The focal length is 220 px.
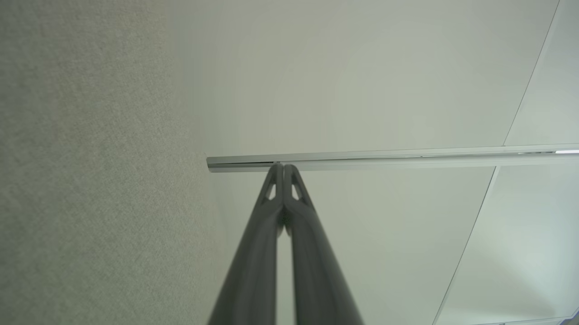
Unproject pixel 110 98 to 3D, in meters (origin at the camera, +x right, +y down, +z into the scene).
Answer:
(-0.150, -0.050, 0.184)

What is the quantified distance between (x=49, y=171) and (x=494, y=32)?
776 millimetres

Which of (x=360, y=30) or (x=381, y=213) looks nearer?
(x=360, y=30)

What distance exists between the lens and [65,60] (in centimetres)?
14.6

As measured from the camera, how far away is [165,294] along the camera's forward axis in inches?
9.53

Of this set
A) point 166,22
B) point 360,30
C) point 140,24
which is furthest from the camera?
point 360,30

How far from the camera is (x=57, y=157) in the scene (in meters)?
0.139

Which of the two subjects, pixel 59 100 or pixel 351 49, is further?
pixel 351 49

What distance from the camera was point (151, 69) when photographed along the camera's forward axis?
9.57 inches

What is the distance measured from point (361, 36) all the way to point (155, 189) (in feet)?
1.659

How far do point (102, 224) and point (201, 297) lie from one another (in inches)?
8.93

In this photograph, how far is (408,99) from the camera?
551 mm

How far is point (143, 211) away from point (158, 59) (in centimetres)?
17.5

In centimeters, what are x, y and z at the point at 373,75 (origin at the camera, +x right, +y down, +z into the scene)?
(20.5, -19.5, 52.6)

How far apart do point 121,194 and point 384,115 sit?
0.569 meters

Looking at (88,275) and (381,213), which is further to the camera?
(381,213)

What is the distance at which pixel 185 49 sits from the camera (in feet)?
1.109

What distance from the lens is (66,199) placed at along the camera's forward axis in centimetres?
14.3

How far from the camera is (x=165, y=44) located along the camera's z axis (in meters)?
0.278

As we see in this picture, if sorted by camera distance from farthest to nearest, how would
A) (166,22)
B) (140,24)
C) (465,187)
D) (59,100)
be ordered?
(465,187) → (166,22) → (140,24) → (59,100)

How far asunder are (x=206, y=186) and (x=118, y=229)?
0.656 feet

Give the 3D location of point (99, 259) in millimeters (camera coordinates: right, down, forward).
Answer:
(-145, 80, 165)

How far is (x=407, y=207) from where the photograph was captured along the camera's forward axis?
69.5 cm
